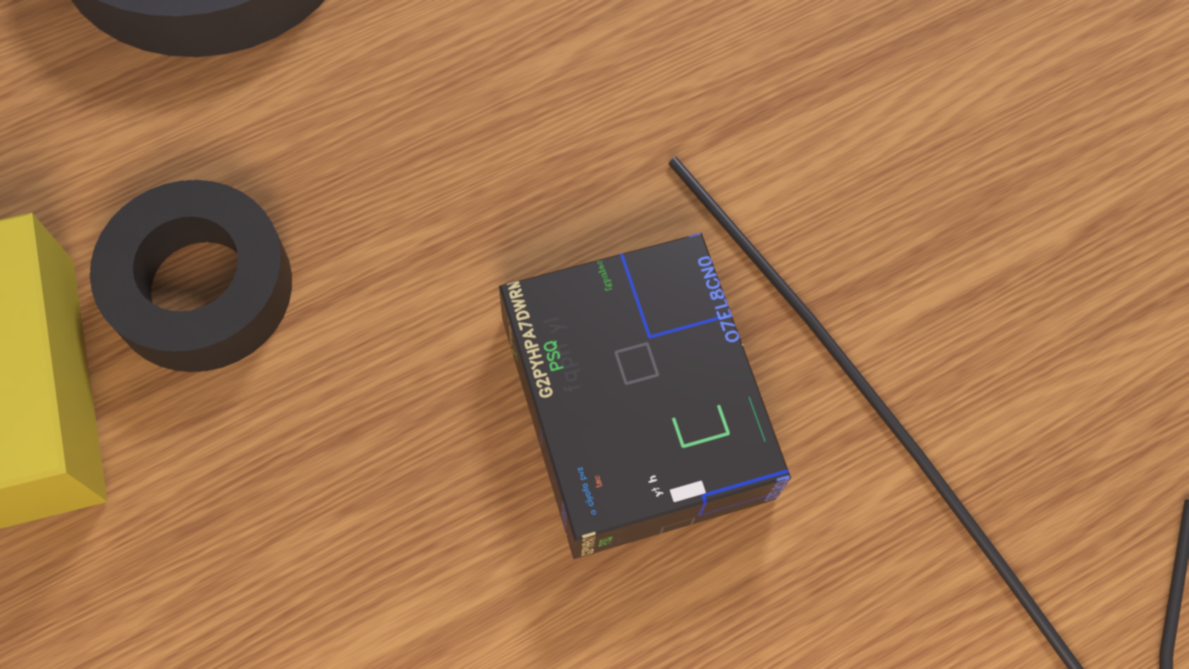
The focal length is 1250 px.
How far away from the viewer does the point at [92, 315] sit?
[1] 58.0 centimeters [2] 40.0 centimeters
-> 2
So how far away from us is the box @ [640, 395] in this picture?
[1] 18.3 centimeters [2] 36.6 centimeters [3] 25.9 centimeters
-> 2
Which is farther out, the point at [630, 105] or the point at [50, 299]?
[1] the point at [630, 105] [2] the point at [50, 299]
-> 1
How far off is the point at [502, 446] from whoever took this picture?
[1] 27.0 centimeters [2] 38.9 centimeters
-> 2
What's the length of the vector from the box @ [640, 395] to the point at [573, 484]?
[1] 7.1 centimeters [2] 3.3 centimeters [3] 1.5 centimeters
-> 2
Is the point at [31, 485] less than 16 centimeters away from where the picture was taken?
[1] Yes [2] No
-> 2
